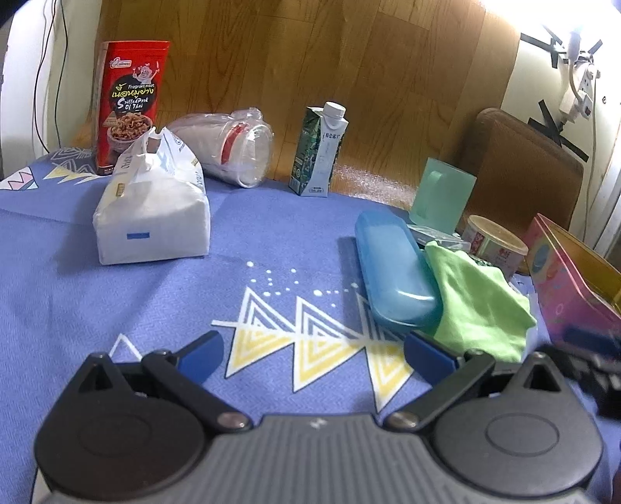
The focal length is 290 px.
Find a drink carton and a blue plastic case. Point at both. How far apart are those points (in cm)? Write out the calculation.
Drink carton: pixel (320, 151), depth ≈ 35.3 cm
Blue plastic case: pixel (395, 271), depth ≈ 20.4 cm
Difference in the image plane ≈ 16.0 cm
Depth difference = 35.3 - 20.4 = 14.9 cm
Distance = √(difference in the image plane² + depth difference²) = √(16.0² + 14.9²) = 21.9 cm
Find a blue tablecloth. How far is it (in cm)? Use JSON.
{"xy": [116, 302], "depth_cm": 14.7}
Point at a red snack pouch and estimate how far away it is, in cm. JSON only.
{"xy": [129, 104], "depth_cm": 27.1}
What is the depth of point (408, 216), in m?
0.411
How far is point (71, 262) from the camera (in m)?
0.159
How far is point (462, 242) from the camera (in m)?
0.286
